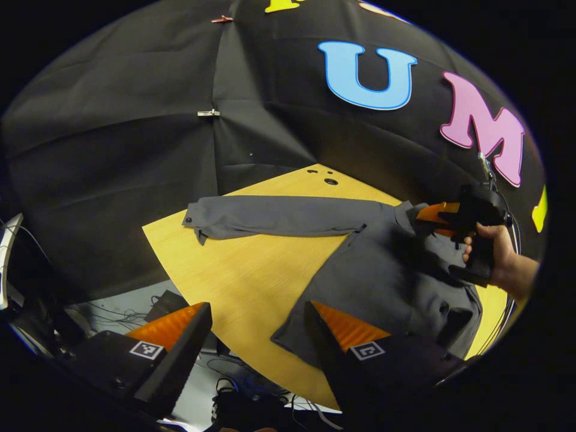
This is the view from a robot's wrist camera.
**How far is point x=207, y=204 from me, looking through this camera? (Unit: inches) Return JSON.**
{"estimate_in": 17.0}

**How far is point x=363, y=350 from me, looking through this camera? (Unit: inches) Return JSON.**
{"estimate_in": 2.7}

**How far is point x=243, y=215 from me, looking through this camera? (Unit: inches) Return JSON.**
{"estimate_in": 17.2}

